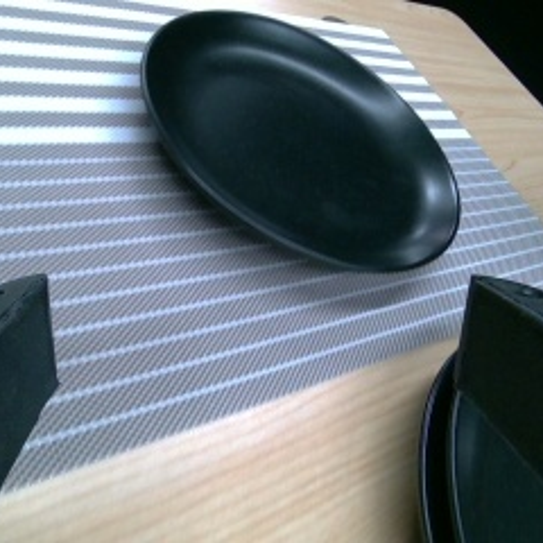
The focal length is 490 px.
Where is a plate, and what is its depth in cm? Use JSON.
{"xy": [297, 141], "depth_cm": 31.3}
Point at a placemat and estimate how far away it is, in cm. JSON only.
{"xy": [16, 182], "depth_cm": 22.1}
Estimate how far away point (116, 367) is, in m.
0.19
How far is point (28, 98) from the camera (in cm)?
25.1
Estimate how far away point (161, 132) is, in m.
0.24
